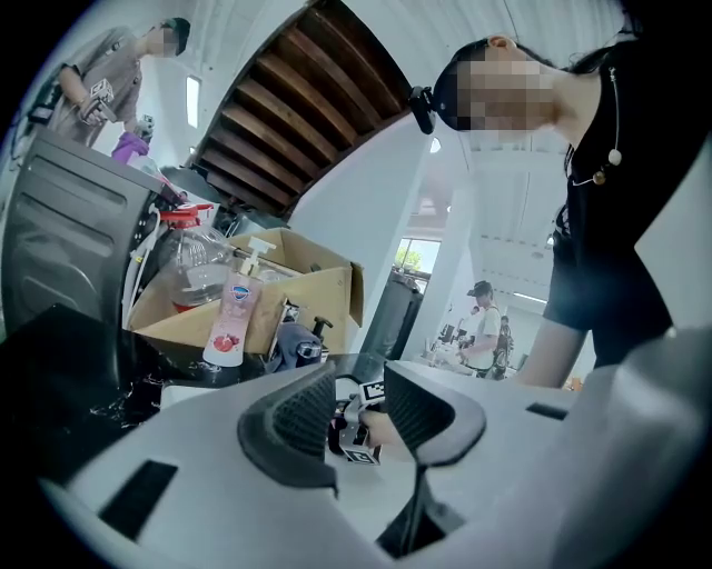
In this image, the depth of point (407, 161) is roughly 3.6 feet.
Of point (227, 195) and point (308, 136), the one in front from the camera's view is point (308, 136).
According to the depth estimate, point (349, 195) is 4.7 feet from the camera.
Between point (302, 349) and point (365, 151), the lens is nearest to point (302, 349).
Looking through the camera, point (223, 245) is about 1.5 feet away.
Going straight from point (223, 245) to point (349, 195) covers 4.1 feet.
